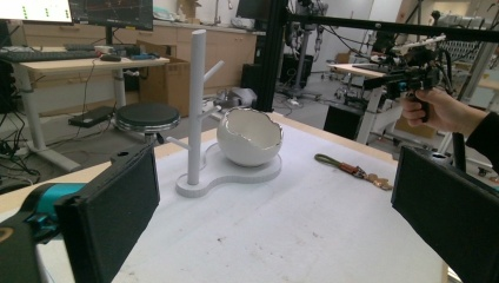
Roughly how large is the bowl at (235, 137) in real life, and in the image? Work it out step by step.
Physical size ~ 13.4 cm
Opposite edges: (217, 136), (281, 136)
Size in pixels = 281 - 217 = 64 px
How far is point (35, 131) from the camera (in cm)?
156.2
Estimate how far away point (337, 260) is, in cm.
35.4
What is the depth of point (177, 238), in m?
0.36
